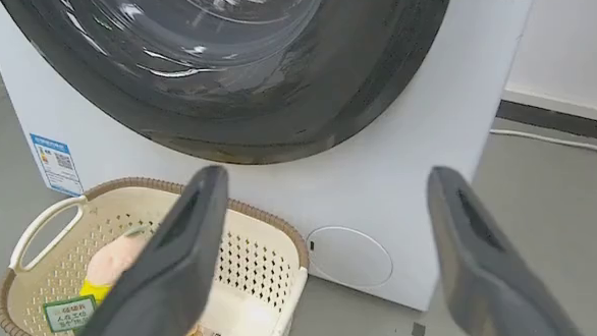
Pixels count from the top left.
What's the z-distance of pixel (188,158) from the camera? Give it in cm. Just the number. 62.6
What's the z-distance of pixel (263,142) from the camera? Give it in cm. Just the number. 50.0
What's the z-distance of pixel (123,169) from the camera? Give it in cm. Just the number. 69.0
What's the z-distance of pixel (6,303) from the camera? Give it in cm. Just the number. 50.8
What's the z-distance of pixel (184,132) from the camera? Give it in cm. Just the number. 53.5
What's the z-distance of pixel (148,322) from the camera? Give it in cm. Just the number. 7.7
